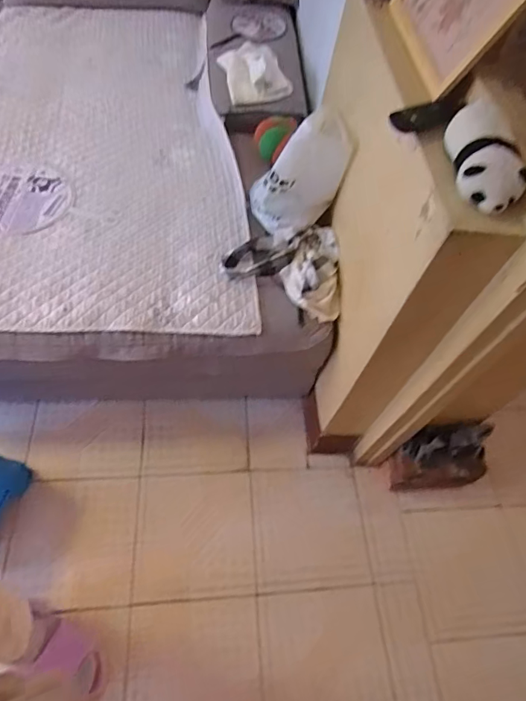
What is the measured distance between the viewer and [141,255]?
105.9cm

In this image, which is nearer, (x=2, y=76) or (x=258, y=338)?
(x=258, y=338)

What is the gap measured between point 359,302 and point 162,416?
60.6cm

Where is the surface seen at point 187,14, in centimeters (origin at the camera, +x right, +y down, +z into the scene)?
(-26.9, -119.9, 157.7)

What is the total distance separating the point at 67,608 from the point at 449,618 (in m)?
0.872

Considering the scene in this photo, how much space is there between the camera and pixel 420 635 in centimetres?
109.1

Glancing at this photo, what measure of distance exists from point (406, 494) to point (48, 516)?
35.66 inches

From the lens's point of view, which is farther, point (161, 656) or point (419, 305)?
point (161, 656)

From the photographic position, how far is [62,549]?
3.637 ft

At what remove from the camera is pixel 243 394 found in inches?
50.50

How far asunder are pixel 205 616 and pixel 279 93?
136.2 cm

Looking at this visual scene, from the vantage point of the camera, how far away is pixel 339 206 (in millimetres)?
1051

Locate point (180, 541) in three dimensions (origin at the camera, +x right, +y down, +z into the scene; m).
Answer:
(-0.200, 0.461, 1.145)

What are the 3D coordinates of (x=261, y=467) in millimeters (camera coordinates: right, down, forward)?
(-4, 308, 1243)

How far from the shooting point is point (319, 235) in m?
1.091

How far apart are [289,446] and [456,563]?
0.497 meters

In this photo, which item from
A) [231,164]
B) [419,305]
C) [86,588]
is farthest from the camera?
[231,164]

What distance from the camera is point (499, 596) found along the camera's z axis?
3.749 feet

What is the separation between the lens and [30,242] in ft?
3.460

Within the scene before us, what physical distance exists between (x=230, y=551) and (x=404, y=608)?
1.409ft

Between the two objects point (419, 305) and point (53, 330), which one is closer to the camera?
point (419, 305)

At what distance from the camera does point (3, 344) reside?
0.953 metres

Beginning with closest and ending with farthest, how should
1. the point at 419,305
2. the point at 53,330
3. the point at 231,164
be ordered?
1. the point at 419,305
2. the point at 53,330
3. the point at 231,164
